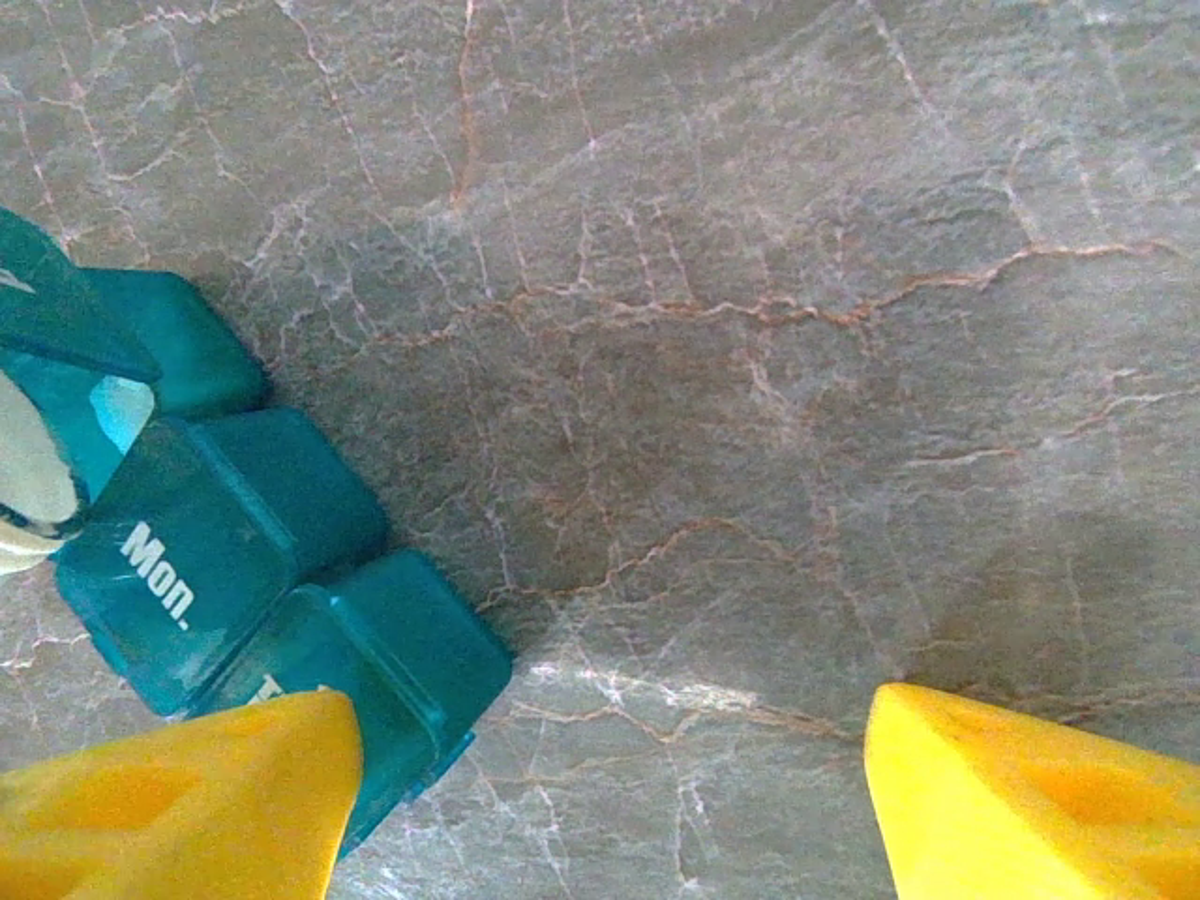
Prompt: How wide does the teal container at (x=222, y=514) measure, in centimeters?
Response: 3 centimeters

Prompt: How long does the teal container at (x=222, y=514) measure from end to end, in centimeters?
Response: 4 centimeters

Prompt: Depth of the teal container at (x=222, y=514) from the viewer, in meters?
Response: 0.09 meters

